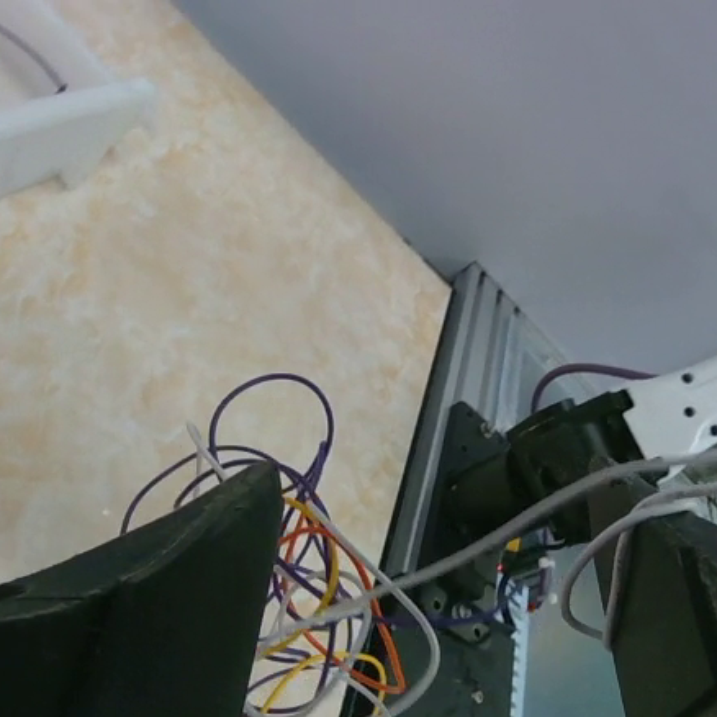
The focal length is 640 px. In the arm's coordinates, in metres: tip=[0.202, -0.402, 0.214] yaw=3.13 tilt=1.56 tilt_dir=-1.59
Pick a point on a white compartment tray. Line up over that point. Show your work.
White compartment tray: pixel (25, 131)
Going straight down, the gripper lands at: (87, 663)
Error right in the picture ≈ -0.119 m
Error up in the picture ≈ 0.179 m
Picture right, in the arm's axes = (cos(yaw), sin(yaw)) = (cos(3.13), sin(3.13)) = (-1.000, 0.012)
Picture up, in the arm's axes = (-sin(yaw), cos(yaw)) = (-0.012, -1.000)
Move = error right × picture right + error up × picture up = -0.119 × (-1.000, 0.012) + 0.179 × (-0.012, -1.000) = (0.117, -0.180) m
Target = tip + move = (0.202, -0.402) + (0.117, -0.180) = (0.319, -0.582) m
Length of the move = √(0.117² + (-0.180)²) = 0.215 m
Already lined up (within 0.02 m)? 0.215 ≥ 0.02, so no
